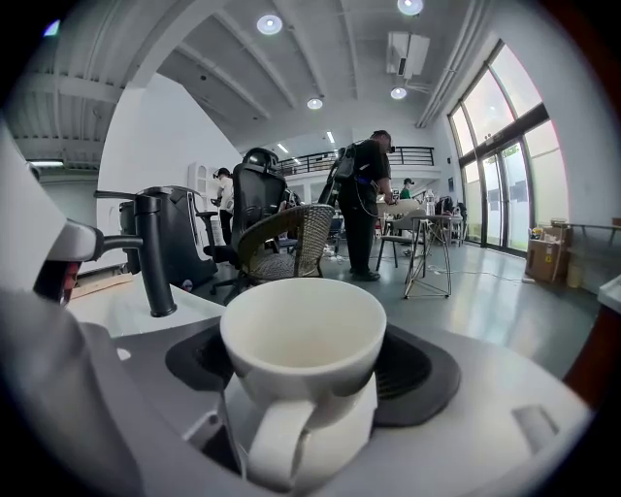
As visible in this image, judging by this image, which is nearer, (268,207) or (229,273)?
(268,207)

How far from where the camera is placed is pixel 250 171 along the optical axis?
0.838 m

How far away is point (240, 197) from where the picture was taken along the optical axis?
33.15 inches

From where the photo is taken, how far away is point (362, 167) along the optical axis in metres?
1.157

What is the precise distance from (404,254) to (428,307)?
5.923 feet

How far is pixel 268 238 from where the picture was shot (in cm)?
54.4

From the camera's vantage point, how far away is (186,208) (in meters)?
1.195

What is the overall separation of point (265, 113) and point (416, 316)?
25.665 feet

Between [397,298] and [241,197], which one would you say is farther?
[397,298]

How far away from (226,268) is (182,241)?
34.66 inches

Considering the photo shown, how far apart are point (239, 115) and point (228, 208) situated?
597.9 centimetres

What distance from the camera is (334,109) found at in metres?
4.444

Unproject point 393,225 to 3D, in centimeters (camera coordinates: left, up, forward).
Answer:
(-107.9, 23.9, 166.8)

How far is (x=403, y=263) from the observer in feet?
6.250

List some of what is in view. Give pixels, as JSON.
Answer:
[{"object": "mug", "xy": [302, 336]}]

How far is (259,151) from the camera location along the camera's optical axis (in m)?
0.885

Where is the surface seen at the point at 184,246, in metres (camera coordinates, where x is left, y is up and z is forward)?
(1.163, -0.012, 1.167)

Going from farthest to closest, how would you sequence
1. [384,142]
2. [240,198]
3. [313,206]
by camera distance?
[384,142]
[240,198]
[313,206]
